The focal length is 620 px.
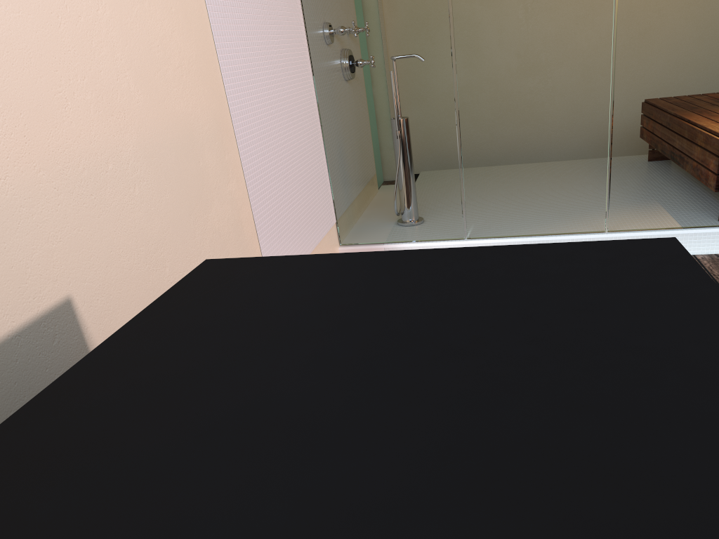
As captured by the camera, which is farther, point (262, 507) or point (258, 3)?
point (258, 3)

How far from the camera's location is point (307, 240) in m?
2.79

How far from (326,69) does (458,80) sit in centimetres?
63

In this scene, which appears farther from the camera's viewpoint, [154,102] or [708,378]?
[154,102]

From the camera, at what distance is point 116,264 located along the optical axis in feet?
4.62

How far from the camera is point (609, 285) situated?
0.83m

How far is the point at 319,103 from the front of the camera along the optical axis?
120 inches

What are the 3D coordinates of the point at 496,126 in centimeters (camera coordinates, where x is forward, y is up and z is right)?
(293, 79, 65)

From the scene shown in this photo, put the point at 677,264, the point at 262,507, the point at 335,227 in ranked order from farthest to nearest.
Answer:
the point at 335,227 → the point at 677,264 → the point at 262,507

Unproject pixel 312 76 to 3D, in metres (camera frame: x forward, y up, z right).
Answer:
(2.99, 1.05, -0.23)

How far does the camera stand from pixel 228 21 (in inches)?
81.9

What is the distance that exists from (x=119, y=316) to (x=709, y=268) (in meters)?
2.55

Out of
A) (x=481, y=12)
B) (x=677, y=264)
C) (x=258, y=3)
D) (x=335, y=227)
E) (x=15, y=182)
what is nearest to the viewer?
(x=677, y=264)

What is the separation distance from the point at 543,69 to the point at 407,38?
631mm

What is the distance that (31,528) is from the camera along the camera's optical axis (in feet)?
1.69

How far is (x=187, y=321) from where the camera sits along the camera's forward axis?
881 millimetres

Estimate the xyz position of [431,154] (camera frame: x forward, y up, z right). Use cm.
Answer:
(304, 68, 35)

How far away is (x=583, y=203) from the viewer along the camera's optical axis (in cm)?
300

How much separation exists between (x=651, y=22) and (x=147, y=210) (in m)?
2.29

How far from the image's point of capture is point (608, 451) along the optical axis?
1.70 ft

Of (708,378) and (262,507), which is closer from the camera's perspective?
(262,507)

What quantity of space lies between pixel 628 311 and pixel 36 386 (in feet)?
3.35

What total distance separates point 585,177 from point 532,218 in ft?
1.02
